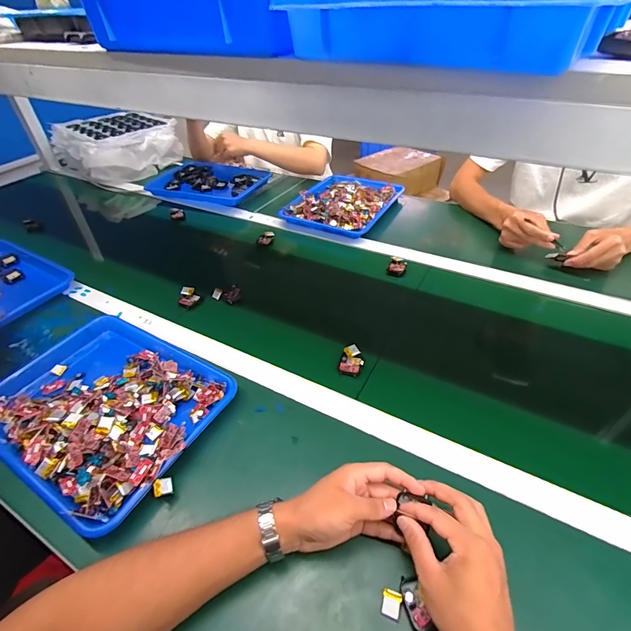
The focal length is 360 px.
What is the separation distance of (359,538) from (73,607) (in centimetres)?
27.1

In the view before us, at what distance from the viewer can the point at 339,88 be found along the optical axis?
0.294 m

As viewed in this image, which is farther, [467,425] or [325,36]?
[467,425]

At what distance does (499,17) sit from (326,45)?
117mm

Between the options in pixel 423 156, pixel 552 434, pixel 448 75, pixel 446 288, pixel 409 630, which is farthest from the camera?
pixel 423 156

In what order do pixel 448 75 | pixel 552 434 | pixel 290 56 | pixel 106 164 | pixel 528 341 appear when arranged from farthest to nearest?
pixel 106 164
pixel 528 341
pixel 552 434
pixel 290 56
pixel 448 75

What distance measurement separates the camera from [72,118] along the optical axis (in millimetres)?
1244

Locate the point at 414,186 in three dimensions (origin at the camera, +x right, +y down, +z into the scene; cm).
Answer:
(64.3, -83.7, 235.9)

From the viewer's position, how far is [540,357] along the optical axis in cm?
101.1

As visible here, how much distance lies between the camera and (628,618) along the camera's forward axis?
34.6cm

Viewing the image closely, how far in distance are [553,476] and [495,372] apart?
602 millimetres

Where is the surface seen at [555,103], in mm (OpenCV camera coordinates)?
(153, -135, 232)

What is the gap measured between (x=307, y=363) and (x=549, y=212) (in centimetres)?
77.5

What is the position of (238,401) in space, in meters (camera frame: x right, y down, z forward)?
(-0.111, 0.123, 0.523)

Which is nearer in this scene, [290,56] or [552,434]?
[290,56]

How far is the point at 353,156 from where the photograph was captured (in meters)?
2.505

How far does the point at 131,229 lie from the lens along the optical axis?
4.285 ft

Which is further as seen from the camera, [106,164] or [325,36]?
[106,164]

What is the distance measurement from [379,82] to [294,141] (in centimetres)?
101.8

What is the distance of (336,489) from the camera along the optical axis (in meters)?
0.376

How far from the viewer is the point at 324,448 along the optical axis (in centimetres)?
48.3

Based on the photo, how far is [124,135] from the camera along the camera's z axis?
117.3 cm

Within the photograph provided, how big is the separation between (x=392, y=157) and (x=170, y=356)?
2.236 metres
